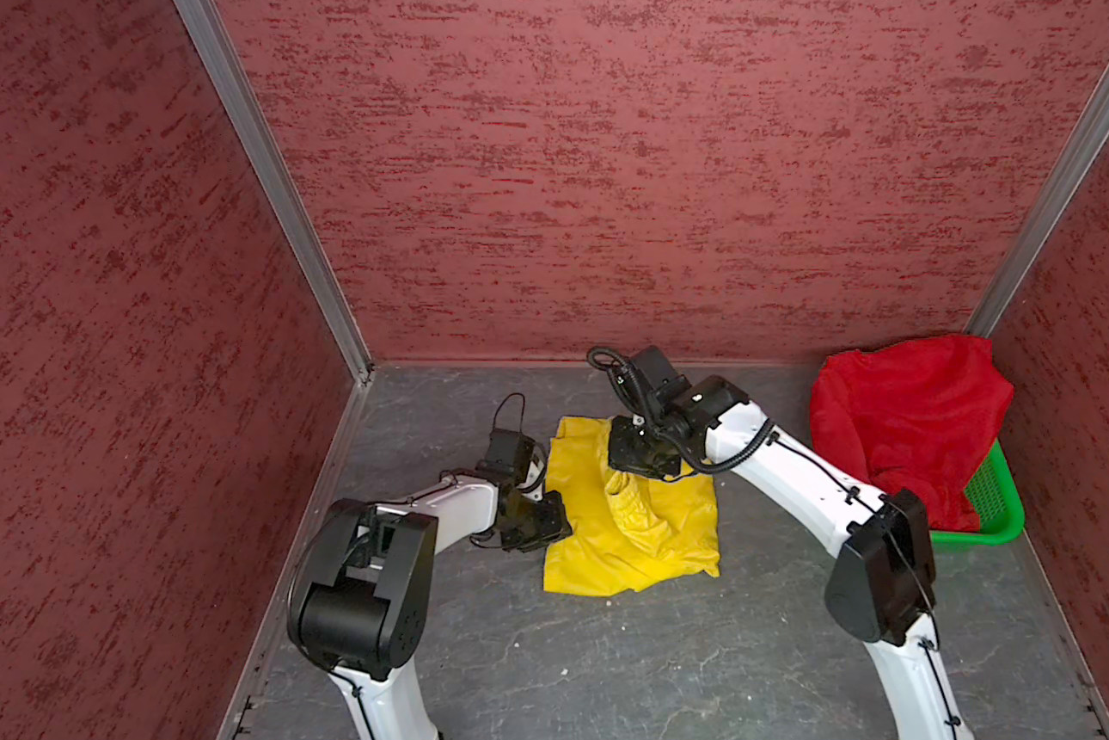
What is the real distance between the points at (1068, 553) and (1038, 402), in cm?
24.9
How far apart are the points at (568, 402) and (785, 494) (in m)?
0.635
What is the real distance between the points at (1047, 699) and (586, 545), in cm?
67.3
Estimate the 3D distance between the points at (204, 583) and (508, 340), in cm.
64.2
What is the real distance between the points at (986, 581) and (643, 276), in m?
0.742
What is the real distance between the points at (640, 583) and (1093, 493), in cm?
67.2
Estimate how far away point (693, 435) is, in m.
0.670
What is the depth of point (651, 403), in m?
0.715
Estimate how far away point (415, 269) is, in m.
1.103
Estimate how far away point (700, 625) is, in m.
0.906
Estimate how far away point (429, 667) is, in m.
0.865
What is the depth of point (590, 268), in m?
1.092
